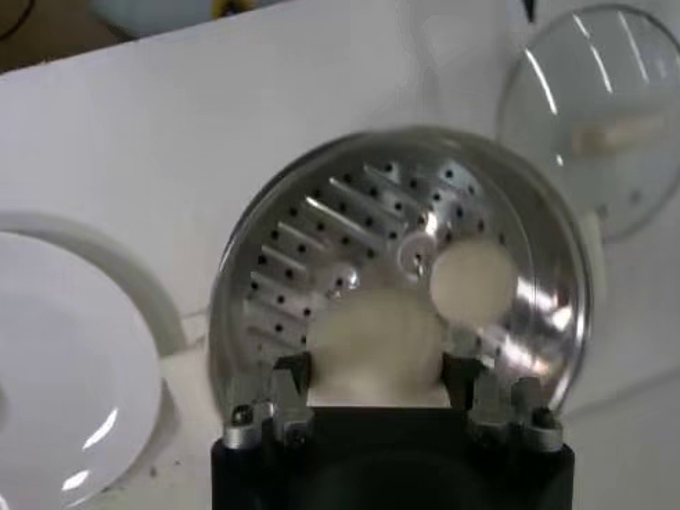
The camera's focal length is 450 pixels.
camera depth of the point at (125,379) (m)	0.502
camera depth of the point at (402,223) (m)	0.387
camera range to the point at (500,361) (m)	0.414
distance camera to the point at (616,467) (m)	0.539
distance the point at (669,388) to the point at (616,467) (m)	0.185
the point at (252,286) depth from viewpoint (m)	0.374
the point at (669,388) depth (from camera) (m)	0.639
